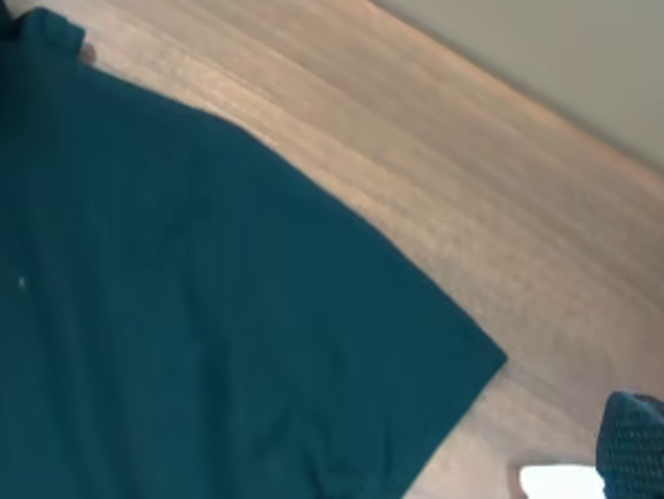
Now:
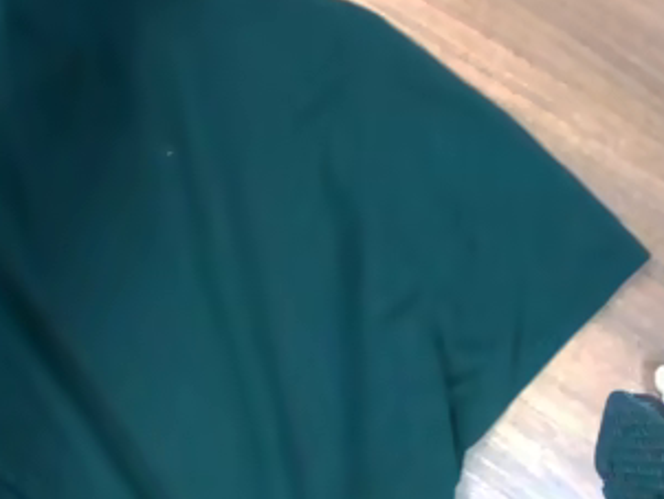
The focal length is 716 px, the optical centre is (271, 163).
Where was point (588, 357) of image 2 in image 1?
[455, 464]
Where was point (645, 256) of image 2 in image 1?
[503, 358]
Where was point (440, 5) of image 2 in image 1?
[301, 116]
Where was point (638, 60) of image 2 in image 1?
[487, 165]
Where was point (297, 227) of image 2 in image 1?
[162, 354]
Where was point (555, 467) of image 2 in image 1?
out of view
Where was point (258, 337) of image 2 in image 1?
[120, 479]
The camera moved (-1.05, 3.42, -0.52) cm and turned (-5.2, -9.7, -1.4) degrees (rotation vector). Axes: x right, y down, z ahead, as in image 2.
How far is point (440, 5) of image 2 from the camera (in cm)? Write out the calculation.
In image 1: (301, 116)
Lens distortion: small
Corrected for the turn = (301, 116) rotated by (5.2, 9.7, 1.4) degrees = (428, 51)
Parallax in y = 51 - 5 = 46 px
Pixels from centre = 51 - 163 = -112 px
Depth = (focal length * move down - pixels from centre * move ahead) / parallax = (716 * 3.42 - (-112) * (-0.52)) / 46 = (2448.72 - 58.24) / 46 = 2390.48 / 46 = 52.0 cm
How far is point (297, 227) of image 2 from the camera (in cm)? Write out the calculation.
In image 1: (162, 354)
Lens distortion: small
Corrected for the turn = (162, 354) rotated by (5.2, 9.7, 1.4) degrees = (281, 283)
Parallax in y = 283 - 227 = 56 px
Pixels from centre = 283 - 163 = 120 px
Depth = (focal length * move down - pixels from centre * move ahead) / parallax = (716 * 3.42 - 120 * (-0.52)) / 56 = (2448.72 - (-62.4)) / 56 = 2511.12 / 56 = 44.8 cm
